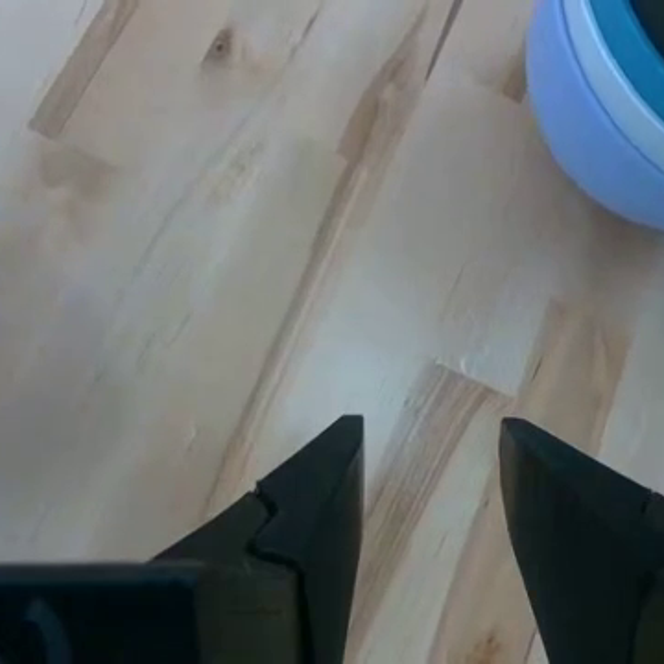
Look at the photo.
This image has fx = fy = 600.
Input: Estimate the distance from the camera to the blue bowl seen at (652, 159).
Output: 18.4 cm.
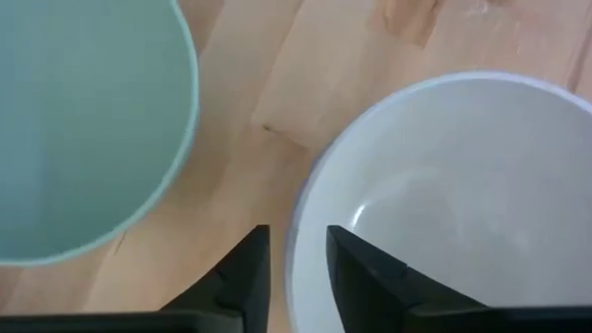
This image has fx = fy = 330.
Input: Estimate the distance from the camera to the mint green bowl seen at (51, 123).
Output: 19.5 cm.
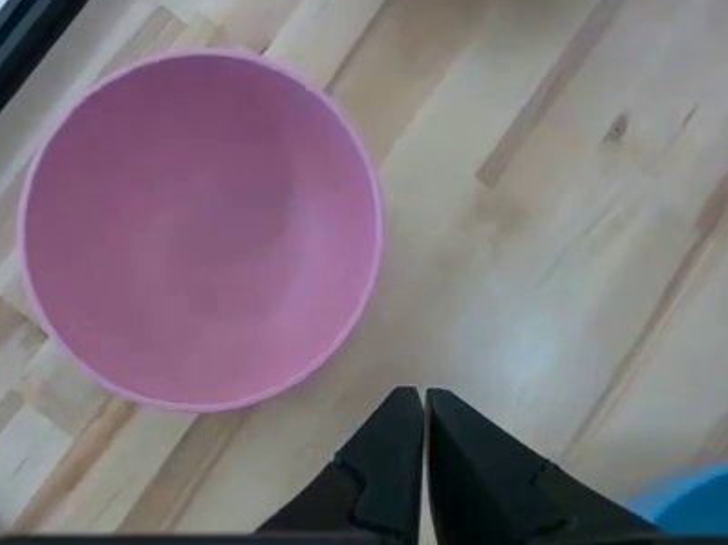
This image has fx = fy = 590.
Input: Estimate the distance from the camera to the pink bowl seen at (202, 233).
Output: 30.1 cm.
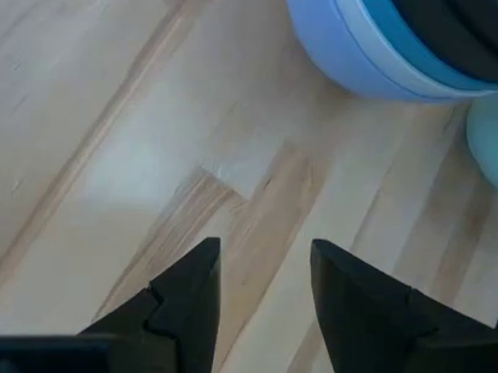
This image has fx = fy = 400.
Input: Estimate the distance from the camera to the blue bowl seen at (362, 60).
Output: 19.7 cm.
